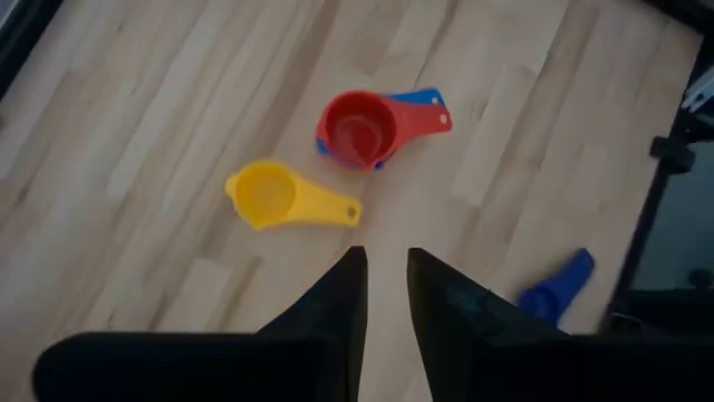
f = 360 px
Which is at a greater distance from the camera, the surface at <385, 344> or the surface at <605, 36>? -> surface at <605, 36>
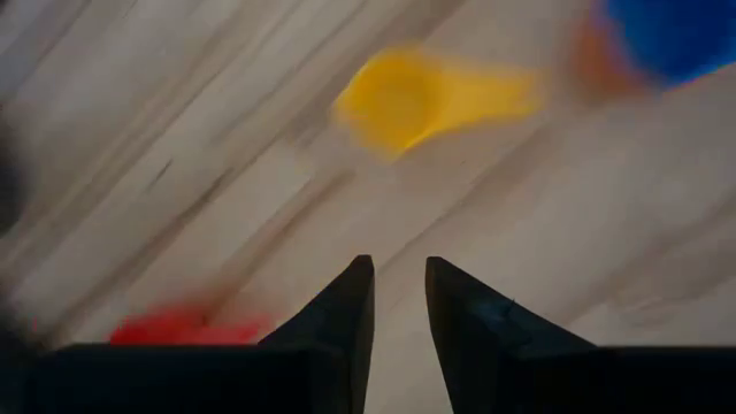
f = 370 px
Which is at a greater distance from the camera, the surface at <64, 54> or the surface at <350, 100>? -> surface at <64, 54>
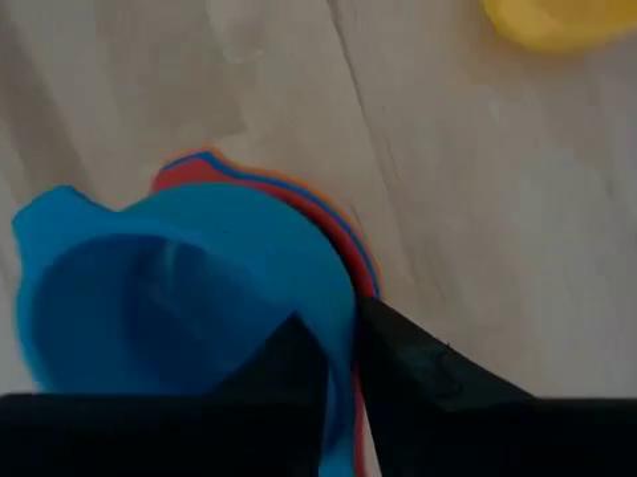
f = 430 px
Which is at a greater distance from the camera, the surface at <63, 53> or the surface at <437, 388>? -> surface at <63, 53>
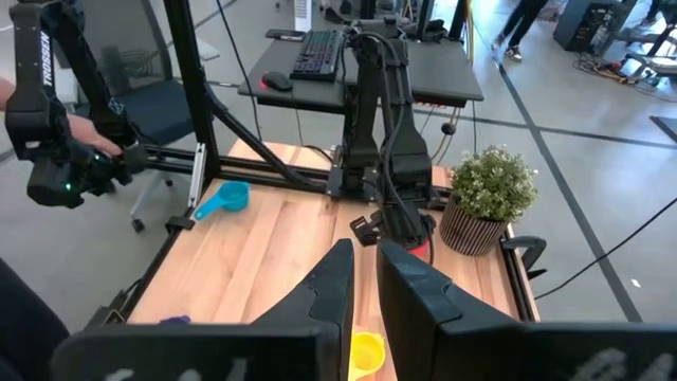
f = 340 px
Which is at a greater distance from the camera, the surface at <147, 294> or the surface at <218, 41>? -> surface at <218, 41>
